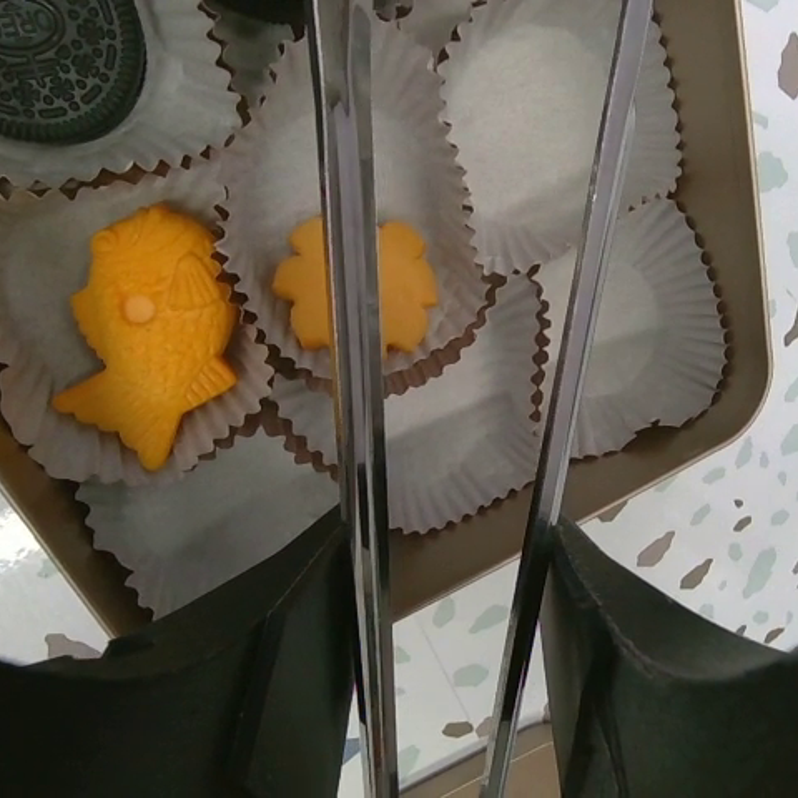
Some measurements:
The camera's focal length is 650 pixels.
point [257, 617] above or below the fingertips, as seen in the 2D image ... below
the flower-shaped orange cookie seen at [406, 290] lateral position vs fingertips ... left by 0.5 inches
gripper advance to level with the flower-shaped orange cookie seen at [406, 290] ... 2.4 inches
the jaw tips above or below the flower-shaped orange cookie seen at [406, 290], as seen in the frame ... below
